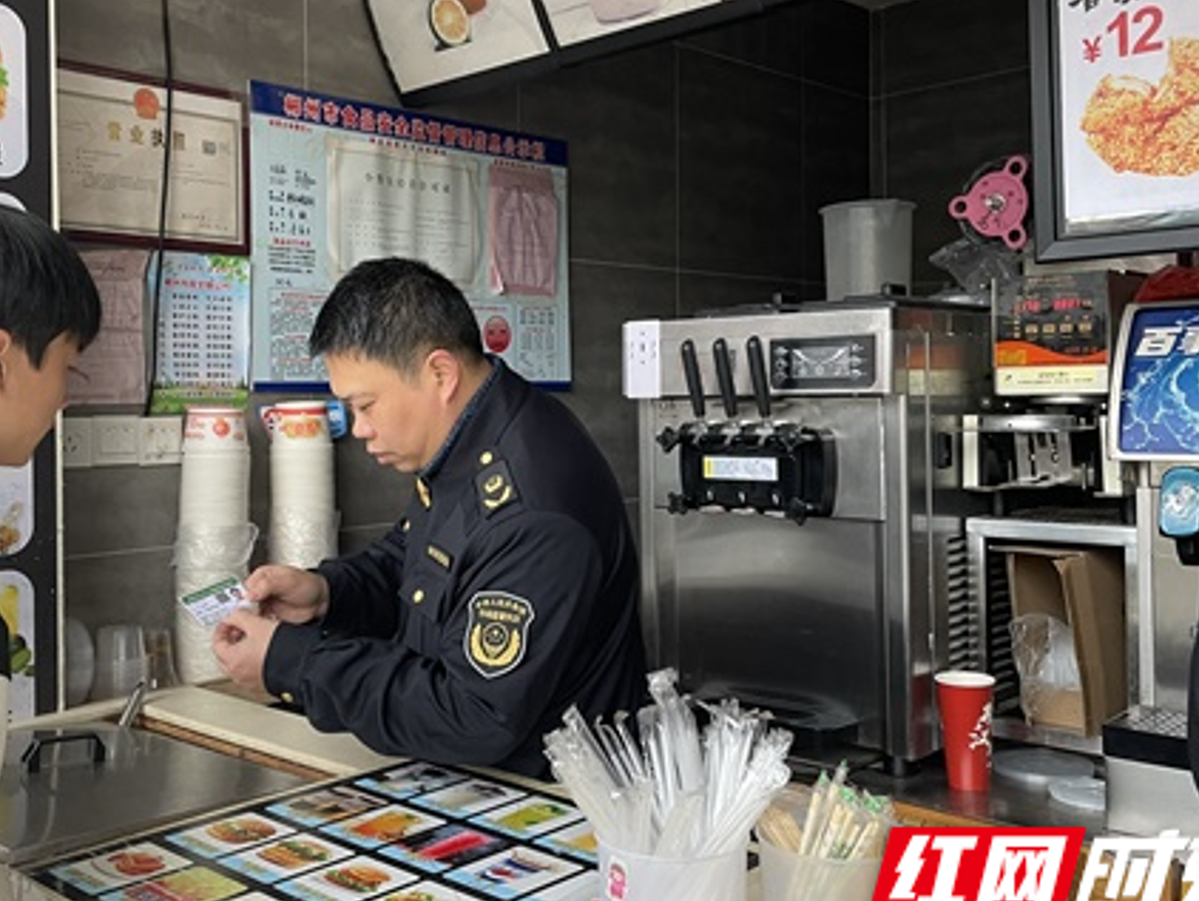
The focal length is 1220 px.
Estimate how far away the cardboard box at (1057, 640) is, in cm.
240.6
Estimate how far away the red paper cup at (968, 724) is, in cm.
238.1
